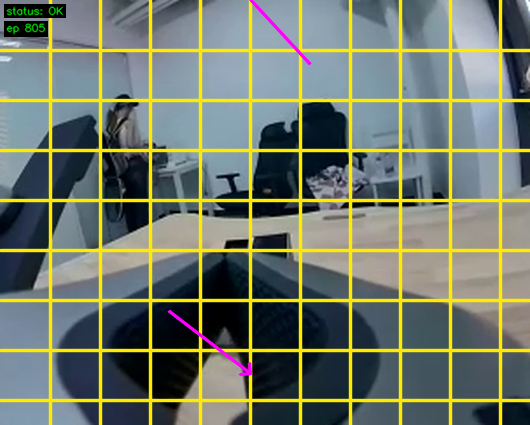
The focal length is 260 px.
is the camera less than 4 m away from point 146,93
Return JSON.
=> {"estimate": true}
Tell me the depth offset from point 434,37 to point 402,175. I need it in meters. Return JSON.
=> {"estimate_m": 0.62}
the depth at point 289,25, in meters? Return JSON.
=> {"estimate_m": 2.24}
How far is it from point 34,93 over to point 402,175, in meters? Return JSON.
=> {"estimate_m": 3.44}
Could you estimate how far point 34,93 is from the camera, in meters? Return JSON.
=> {"estimate_m": 1.84}
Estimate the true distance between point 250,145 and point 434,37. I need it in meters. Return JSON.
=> {"estimate_m": 1.99}
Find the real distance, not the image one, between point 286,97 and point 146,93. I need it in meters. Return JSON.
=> {"estimate_m": 1.92}
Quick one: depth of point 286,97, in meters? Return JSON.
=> {"estimate_m": 2.51}
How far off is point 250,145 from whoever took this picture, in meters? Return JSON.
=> {"estimate_m": 2.81}
